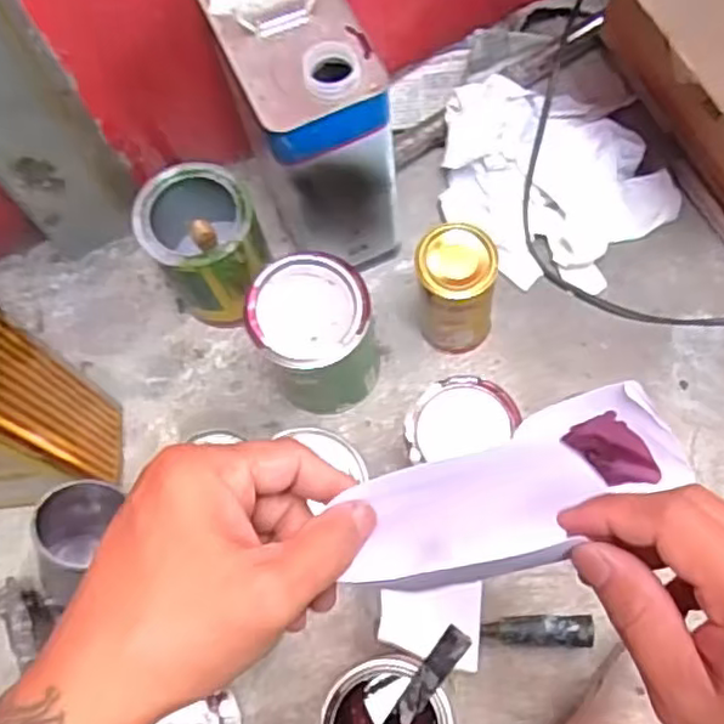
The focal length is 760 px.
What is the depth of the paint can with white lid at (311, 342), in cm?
71.2
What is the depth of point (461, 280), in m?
0.69
